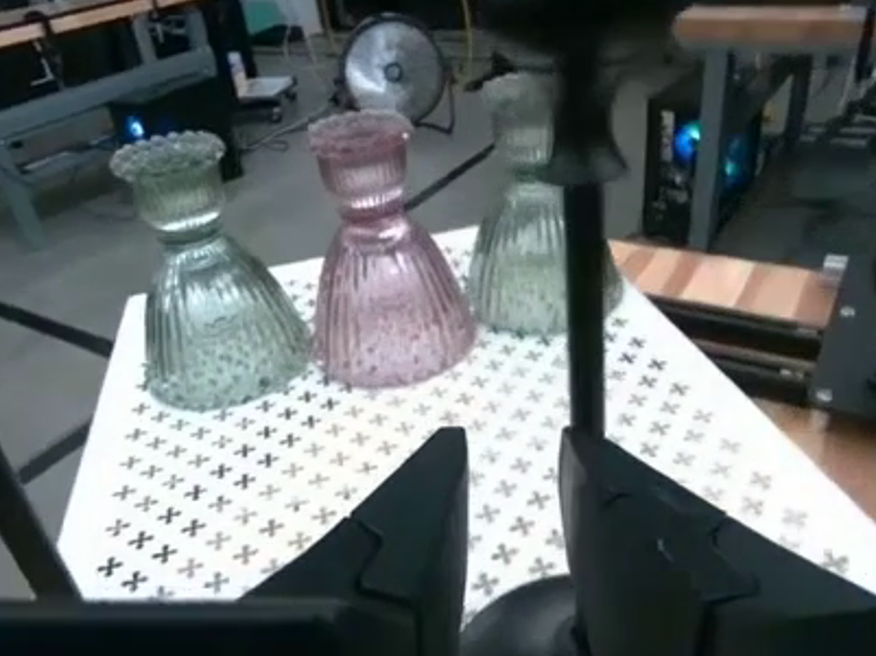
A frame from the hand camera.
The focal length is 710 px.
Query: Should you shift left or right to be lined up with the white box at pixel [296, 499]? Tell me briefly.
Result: Confirmed: left.
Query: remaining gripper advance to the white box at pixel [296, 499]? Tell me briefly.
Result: The white box at pixel [296, 499]: 10.6 centimetres.
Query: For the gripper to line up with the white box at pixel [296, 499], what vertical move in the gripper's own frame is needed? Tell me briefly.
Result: Looks like 7.4 centimetres down.
